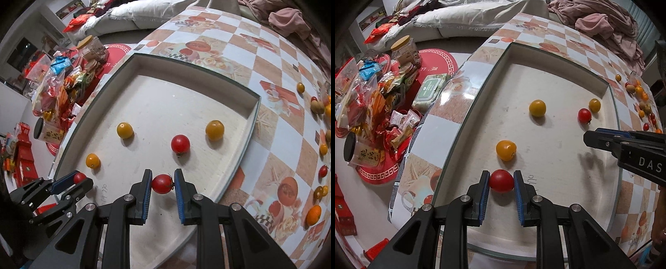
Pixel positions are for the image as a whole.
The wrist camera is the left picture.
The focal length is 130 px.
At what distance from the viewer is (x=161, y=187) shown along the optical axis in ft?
0.363

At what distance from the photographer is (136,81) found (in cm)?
19.9

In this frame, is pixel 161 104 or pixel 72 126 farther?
pixel 72 126

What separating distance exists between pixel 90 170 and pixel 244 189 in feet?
0.721

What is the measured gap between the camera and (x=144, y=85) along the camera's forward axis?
192 millimetres

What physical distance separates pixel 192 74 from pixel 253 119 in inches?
4.05

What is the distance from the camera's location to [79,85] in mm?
433

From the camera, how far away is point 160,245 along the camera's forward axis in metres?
0.125

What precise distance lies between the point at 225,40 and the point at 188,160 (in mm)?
270

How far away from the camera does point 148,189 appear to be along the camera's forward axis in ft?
0.302

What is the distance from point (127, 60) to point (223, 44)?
0.198 metres

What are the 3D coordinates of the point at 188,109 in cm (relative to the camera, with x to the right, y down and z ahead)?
(3.5, -4.2, 16.4)

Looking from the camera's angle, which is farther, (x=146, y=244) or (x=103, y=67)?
(x=103, y=67)

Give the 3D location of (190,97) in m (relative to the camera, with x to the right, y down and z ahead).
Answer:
(0.039, -0.062, 0.168)

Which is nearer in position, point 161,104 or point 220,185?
point 220,185

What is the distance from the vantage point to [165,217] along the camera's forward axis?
13.4cm

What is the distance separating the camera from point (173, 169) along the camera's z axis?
5.81 inches

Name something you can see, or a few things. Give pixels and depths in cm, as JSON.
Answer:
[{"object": "red cherry tomato", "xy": [162, 184], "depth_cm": 11.0}, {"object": "pale wooden tray", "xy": [253, 115], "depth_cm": 11.7}]
